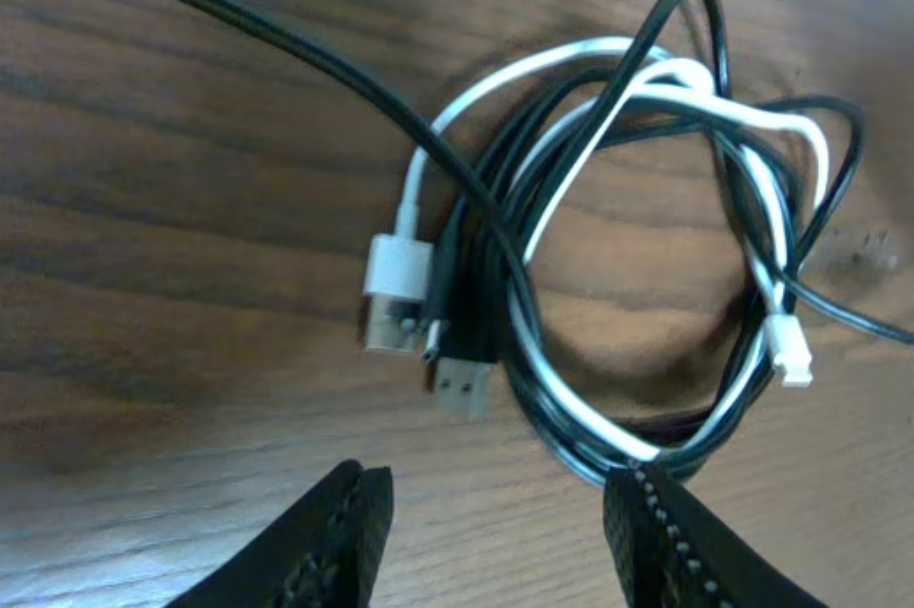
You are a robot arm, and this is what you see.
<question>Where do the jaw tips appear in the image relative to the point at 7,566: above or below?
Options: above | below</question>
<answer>above</answer>
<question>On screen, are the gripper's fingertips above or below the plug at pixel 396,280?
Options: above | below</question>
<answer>below</answer>
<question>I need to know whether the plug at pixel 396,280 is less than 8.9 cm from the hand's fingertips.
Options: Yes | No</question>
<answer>Yes</answer>
